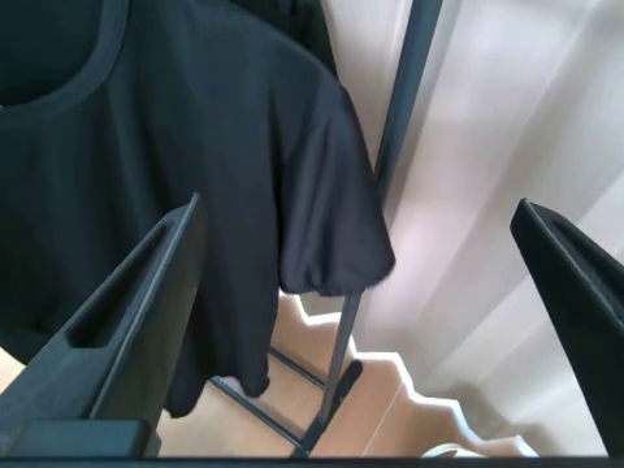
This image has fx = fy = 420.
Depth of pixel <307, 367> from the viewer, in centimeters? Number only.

122.5

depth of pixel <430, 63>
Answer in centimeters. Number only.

58.0

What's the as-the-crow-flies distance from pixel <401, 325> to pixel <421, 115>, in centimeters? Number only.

60.8

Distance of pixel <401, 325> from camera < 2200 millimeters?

Yes

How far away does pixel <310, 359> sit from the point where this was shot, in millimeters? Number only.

1239

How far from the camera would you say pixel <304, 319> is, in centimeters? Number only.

131.5

